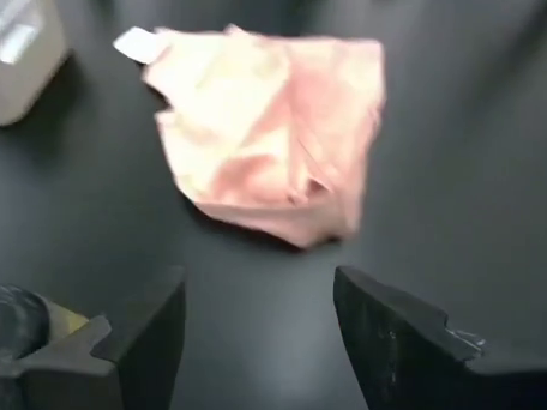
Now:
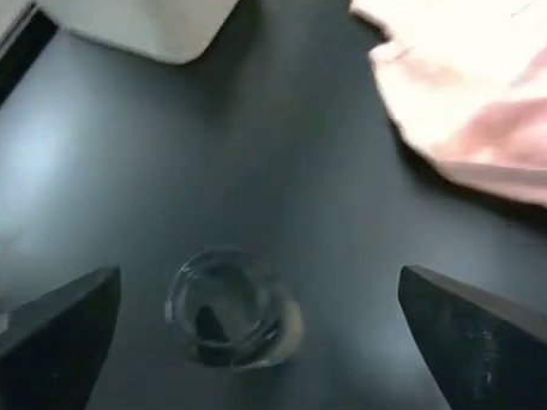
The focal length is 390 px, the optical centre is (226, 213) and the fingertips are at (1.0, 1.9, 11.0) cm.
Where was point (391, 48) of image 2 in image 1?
[171, 115]
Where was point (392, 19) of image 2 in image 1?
[171, 92]
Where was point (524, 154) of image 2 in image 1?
[252, 195]
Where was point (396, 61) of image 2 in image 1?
[175, 126]
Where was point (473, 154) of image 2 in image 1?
[221, 196]
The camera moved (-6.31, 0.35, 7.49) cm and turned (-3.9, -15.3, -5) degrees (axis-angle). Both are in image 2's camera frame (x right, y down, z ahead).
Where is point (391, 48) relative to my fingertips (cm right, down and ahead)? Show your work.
Match in image 1: (171, 115)
Lens distortion: small
With the camera's turn undone = (171, 115) rotated by (3.9, 15.3, 5) degrees = (286, 86)
Disparity in x = 286 - 391 = -105 px
Pixels from centre = 286 - 226 = 60 px
Depth = (focal length * move right - pixels from centre * move ahead) / disparity = (390 * (-6.31) - 60 * 7.49) / (-105) = (-2460.9 - 449.4) / (-105) = -2910.3 / (-105) = 27.7 cm
Right of the camera ~ 11.9 cm
Down from the camera ~ -11.8 cm
Offset = (right, down, depth) - fingertips = (11.9, -11.8, 27.7) - (1.0, 1.9, 11.0) = (10.9, -13.7, 16.7) cm
Is that point where the fingertips would close? no
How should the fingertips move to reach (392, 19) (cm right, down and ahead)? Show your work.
Match in image 1: (171, 92)
Lens distortion: small
With the camera's turn undone = (171, 92) rotated by (3.9, 15.3, 5) degrees = (288, 62)
Disparity in x = 288 - 392 = -104 px
Pixels from centre = 288 - 226 = 62 px
Depth = (focal length * move right - pixels from centre * move ahead) / disparity = (390 * (-6.31) - 62 * 7.49) / (-104) = (-2460.9 - 464.38) / (-104) = -2925.28 / (-104) = 28.1 cm
Right of the camera ~ 12.1 cm
Down from the camera ~ -14.1 cm
Offset = (right, down, depth) - fingertips = (12.1, -14.1, 28.1) - (1.0, 1.9, 11.0) = (11.1, -16.0, 17.1) cm
Is that point where the fingertips would close? no
